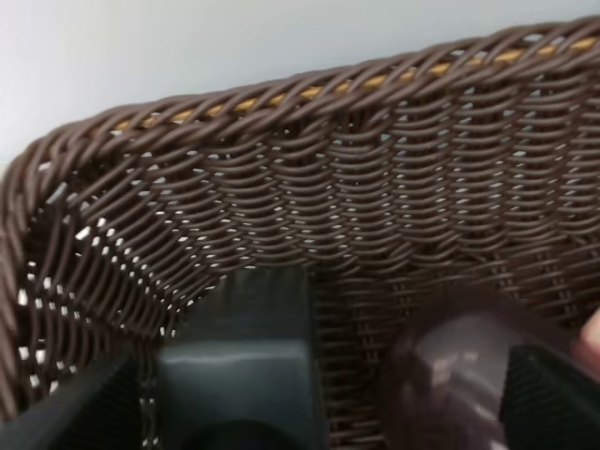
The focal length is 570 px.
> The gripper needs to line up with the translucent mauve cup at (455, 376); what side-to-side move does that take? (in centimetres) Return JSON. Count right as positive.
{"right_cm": 4.1}
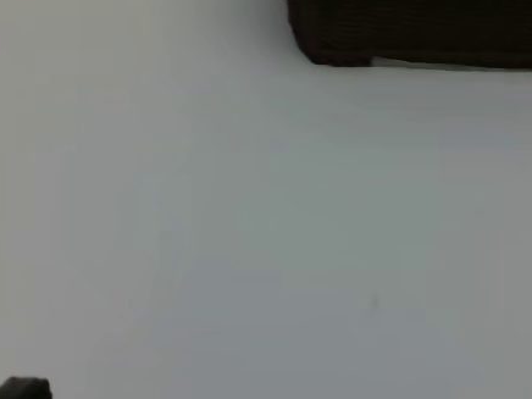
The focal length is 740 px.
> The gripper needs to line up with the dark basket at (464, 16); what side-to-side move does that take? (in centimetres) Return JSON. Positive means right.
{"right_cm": 11.9}
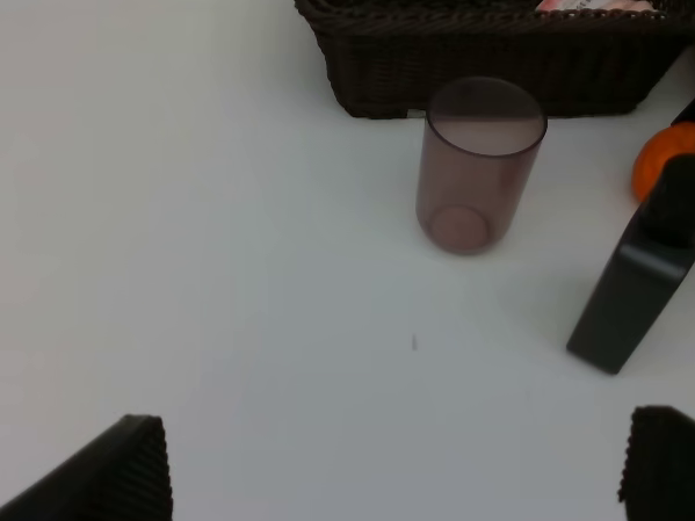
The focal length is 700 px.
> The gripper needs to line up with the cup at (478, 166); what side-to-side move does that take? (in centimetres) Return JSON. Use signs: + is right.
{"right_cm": 5.4}
